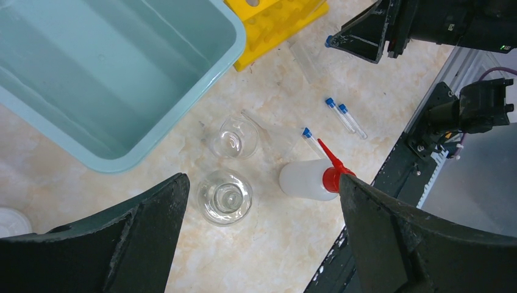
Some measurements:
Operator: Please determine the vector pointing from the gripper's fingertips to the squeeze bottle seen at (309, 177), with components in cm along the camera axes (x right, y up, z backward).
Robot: 6.5, -2.3, -21.6
